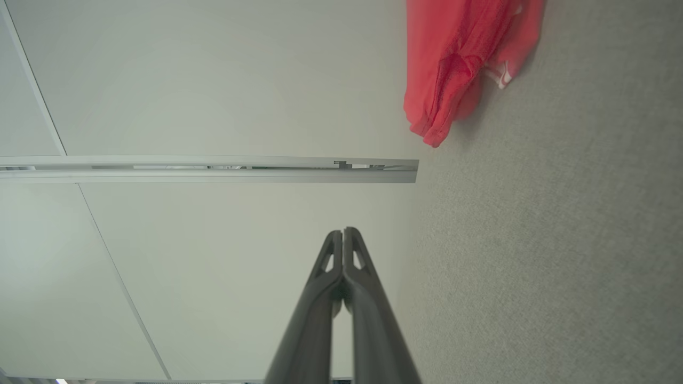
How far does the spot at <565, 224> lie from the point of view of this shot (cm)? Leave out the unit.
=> 15.3
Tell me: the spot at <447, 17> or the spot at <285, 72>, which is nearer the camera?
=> spot at <447, 17>
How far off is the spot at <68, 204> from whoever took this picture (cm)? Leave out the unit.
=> 76.6
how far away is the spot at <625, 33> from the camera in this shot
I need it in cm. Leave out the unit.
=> 12.1
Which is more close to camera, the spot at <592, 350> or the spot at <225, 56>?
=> spot at <592, 350>
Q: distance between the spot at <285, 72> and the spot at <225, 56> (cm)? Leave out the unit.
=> 15.0
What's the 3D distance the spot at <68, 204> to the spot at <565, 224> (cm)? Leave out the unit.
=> 113.7
